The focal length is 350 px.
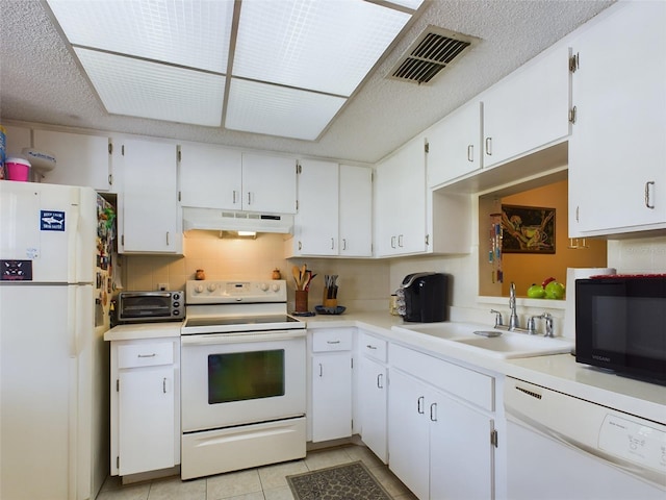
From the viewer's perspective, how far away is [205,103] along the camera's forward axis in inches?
79.4

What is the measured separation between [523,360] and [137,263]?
2639mm

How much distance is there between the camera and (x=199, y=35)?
4.73 ft

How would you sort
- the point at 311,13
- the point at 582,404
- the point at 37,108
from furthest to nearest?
the point at 37,108, the point at 311,13, the point at 582,404

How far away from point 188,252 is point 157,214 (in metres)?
0.46

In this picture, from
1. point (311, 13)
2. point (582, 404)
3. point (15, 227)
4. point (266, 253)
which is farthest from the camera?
point (266, 253)

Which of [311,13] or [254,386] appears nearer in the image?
[311,13]

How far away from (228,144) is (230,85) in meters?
0.87

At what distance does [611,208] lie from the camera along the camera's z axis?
129 cm

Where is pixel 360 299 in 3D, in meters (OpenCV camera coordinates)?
(0.26, 0.47, 3.36)

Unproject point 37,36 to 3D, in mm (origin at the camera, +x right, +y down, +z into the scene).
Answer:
(-1216, -877, 1456)

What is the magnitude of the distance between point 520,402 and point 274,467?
69.4 inches

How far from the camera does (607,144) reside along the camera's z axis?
129 centimetres

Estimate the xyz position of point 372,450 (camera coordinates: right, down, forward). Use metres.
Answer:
(0.27, 1.38, 2.43)

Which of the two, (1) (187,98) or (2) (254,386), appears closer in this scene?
(1) (187,98)

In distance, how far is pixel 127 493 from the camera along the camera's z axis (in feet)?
6.80

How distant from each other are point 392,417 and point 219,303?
5.08ft

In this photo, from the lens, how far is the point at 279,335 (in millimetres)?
2385

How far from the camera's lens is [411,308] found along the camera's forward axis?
8.19 ft

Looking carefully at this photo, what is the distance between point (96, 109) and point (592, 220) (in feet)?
8.59

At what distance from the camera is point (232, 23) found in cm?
136

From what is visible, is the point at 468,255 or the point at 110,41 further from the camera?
the point at 468,255

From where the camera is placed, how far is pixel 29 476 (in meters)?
1.76
